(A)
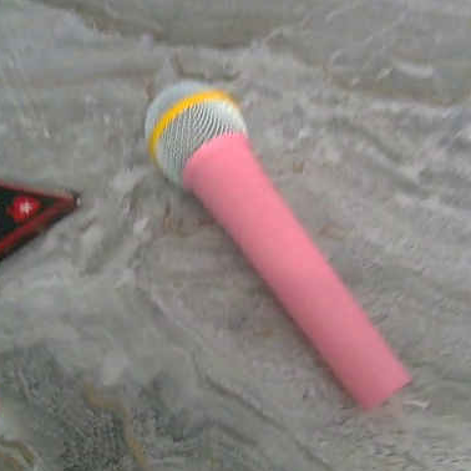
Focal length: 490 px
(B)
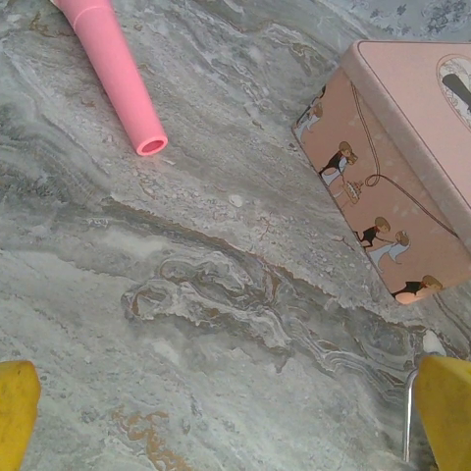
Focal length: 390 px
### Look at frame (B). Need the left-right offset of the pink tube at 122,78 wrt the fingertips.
6.7 cm left

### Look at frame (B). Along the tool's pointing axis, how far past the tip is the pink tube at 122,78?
Approximately 20.0 cm

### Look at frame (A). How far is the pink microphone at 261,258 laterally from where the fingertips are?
1.1 cm right

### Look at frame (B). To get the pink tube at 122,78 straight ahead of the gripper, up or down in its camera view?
Up

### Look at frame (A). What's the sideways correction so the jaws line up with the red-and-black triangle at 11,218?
11.5 cm left

